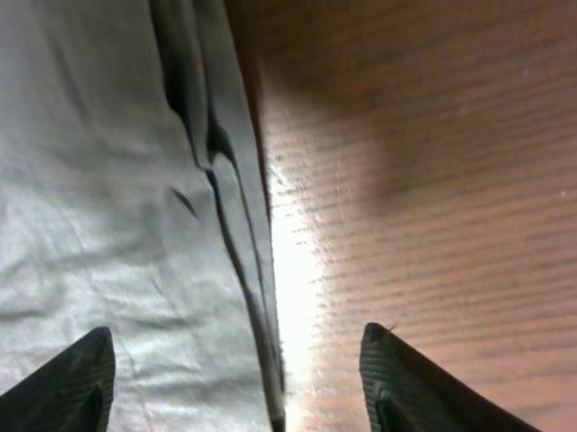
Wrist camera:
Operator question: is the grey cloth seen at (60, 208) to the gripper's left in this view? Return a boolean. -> True
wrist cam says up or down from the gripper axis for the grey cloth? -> Up.
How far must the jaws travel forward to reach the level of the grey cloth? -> 3.6 centimeters.
